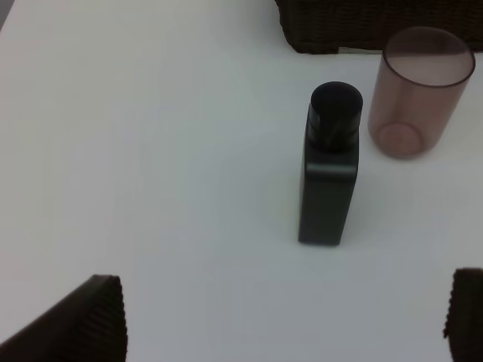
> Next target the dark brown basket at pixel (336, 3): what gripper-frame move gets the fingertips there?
5.5 cm to the right, 2.9 cm up and 36.1 cm forward
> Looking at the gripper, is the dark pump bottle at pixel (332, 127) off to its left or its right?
Right
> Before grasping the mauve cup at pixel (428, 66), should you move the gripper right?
Yes
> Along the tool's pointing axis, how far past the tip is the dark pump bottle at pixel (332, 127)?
18.0 cm
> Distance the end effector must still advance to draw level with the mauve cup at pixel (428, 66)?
29.5 cm
